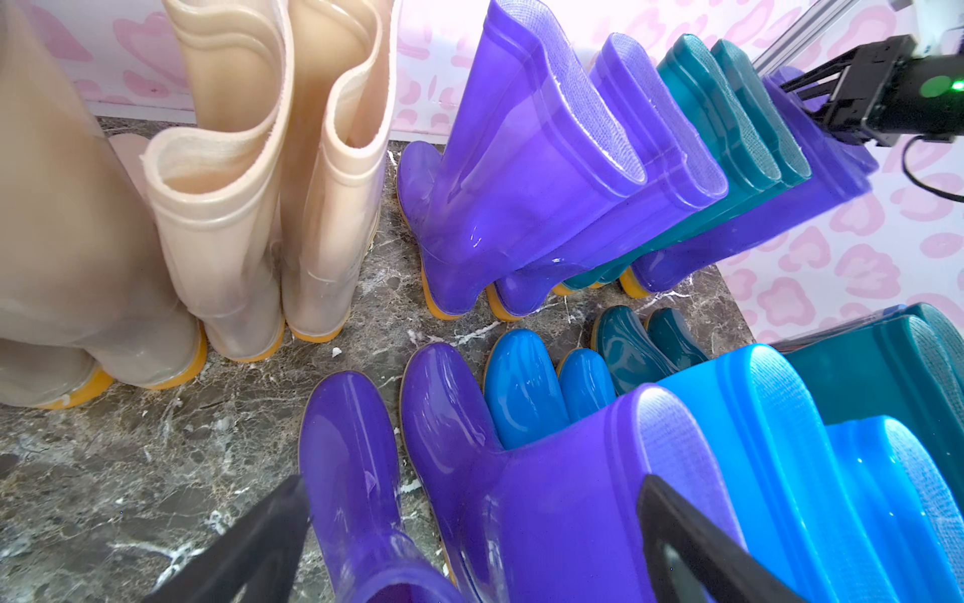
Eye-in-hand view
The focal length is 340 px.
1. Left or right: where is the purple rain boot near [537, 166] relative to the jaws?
Right
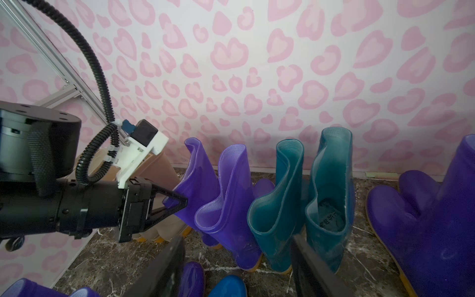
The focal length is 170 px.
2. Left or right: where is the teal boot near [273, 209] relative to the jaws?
Right
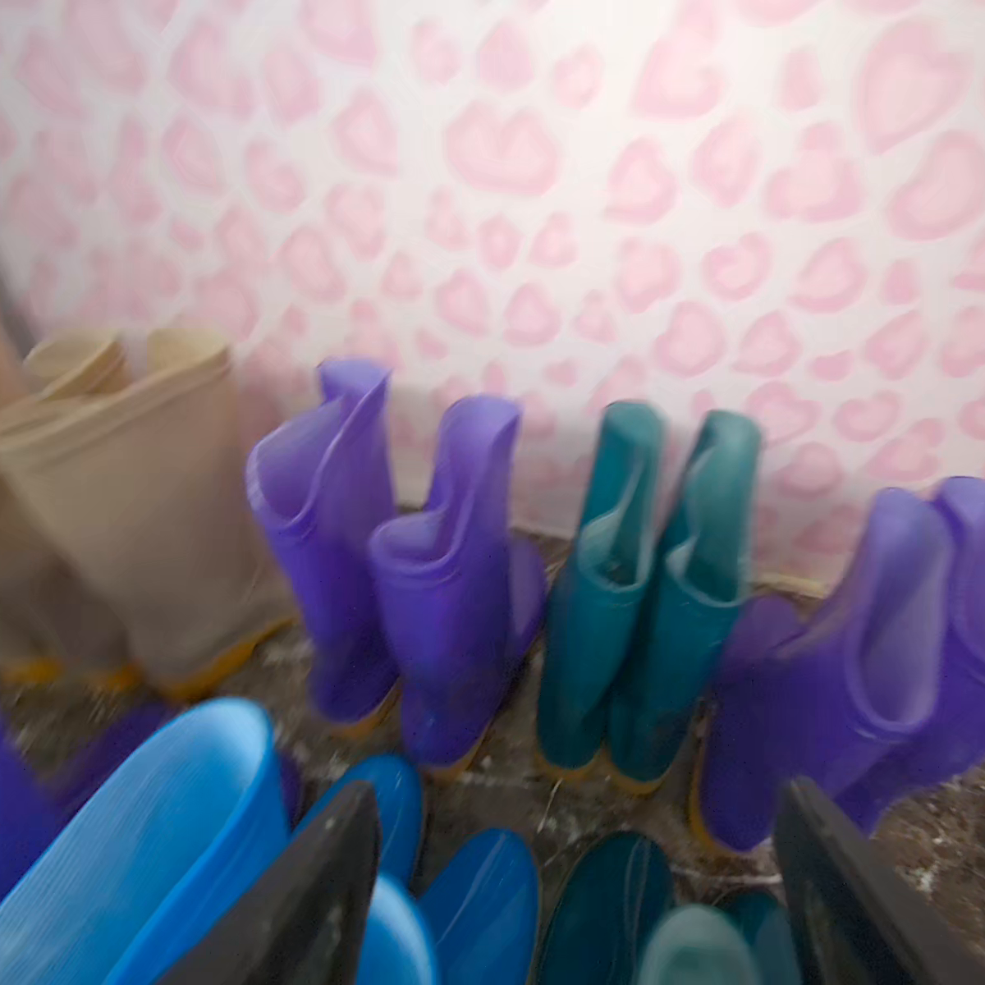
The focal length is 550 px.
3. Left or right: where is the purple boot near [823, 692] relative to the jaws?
Right
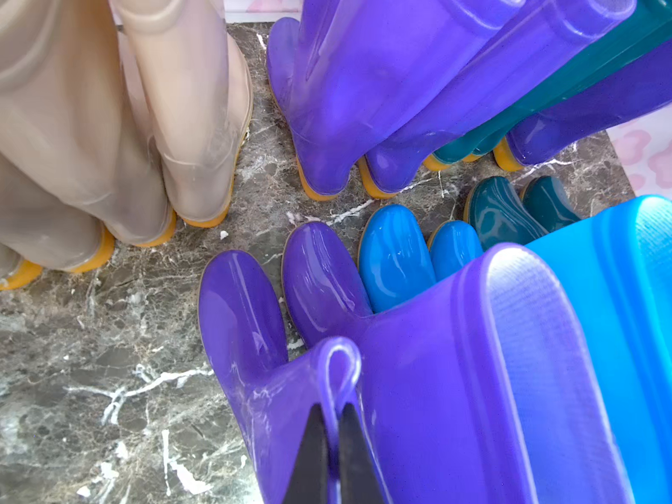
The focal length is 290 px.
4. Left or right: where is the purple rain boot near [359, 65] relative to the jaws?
Right
